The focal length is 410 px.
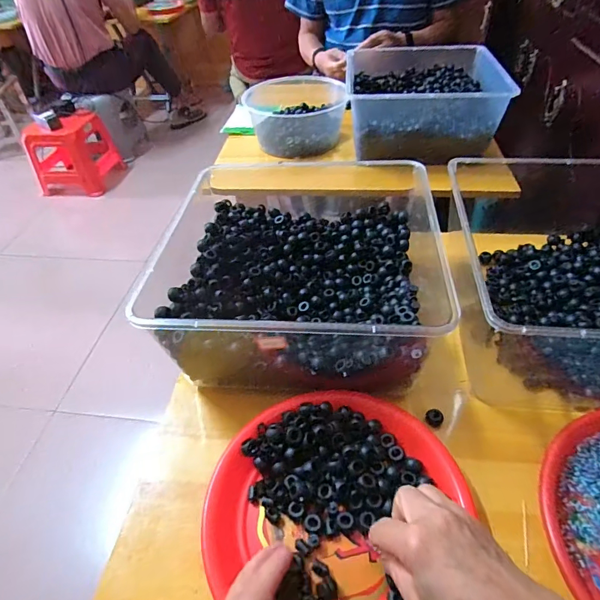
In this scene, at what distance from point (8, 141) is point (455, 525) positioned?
2.901 meters

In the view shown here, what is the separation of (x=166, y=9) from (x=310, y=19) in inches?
57.26

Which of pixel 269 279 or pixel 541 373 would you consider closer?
pixel 541 373

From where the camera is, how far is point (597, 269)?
20.54 inches

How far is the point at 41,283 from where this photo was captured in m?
1.707

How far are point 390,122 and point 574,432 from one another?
60.4cm

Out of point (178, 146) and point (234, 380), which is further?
point (178, 146)

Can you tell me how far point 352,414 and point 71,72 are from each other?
7.300ft

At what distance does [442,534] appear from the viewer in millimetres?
271

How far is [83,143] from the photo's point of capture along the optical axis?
180.2 cm

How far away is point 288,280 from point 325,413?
19.7 cm

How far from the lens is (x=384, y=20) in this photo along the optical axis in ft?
3.800

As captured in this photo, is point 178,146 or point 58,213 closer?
point 58,213

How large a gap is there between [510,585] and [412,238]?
0.394m

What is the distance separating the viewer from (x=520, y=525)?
0.363m

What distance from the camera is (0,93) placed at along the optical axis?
7.255 feet

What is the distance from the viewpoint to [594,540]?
0.347m

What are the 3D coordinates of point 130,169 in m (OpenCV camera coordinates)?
(-0.855, -0.657, 2.061)

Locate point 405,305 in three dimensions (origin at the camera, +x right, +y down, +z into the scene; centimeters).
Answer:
(11.8, 0.6, 46.1)

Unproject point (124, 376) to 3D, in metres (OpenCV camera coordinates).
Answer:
(-0.549, 0.238, 1.283)

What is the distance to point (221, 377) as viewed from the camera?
1.511ft

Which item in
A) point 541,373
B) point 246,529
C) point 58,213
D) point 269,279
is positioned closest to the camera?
point 246,529

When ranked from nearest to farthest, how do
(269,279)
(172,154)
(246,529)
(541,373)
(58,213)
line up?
(246,529) → (541,373) → (269,279) → (58,213) → (172,154)
